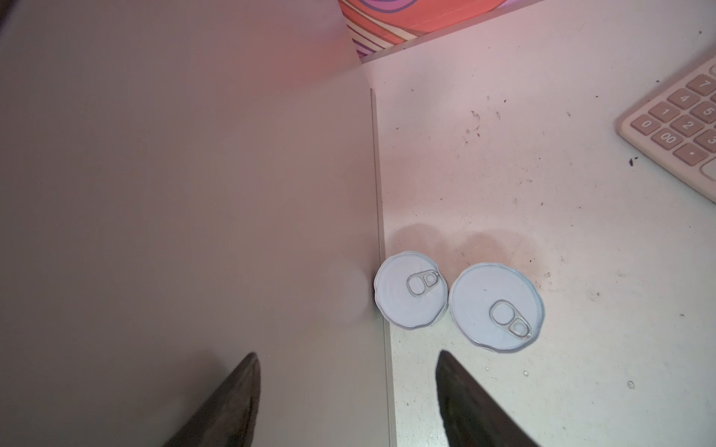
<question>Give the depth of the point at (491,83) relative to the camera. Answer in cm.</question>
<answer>approx. 35.2 centimeters</answer>
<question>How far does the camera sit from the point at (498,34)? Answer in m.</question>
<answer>approx. 0.370 meters</answer>
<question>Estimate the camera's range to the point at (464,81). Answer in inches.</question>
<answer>approx. 14.6 inches</answer>
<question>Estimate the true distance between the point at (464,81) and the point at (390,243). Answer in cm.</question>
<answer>approx. 25.3 centimeters</answer>
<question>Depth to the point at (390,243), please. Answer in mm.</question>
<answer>approx. 346 millimeters</answer>
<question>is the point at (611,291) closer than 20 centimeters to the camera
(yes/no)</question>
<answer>no</answer>
